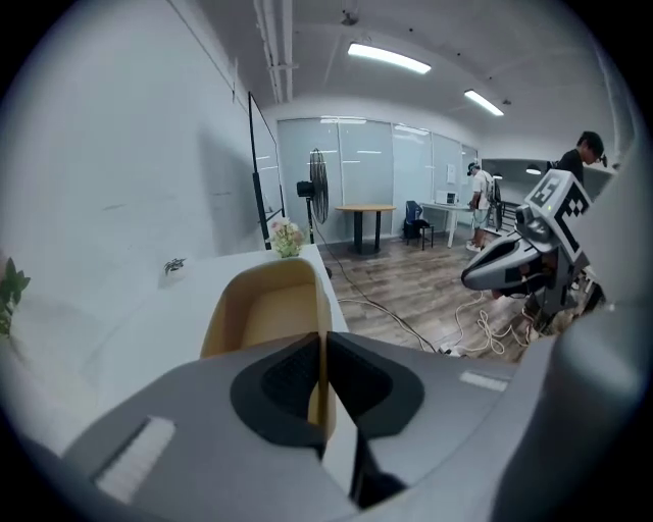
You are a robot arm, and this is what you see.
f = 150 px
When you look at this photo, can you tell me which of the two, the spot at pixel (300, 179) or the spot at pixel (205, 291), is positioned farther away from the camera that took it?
spot at pixel (300, 179)
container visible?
yes
